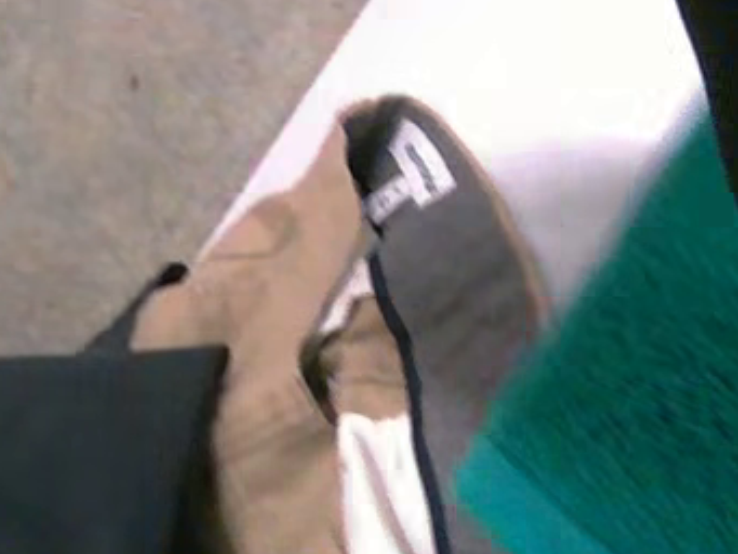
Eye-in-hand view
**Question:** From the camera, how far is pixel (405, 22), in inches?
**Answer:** Its depth is about 18.6 inches.

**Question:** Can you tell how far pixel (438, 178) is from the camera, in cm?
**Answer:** 31.4 centimeters or so.

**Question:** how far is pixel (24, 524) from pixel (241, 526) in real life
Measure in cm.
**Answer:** About 6.2 centimeters, straight-line.

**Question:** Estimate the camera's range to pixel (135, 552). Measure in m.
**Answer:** Somewhere near 0.227 meters.

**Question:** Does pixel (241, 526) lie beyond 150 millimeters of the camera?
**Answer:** yep

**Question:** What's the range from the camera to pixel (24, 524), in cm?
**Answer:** 23.4 centimeters, roughly.

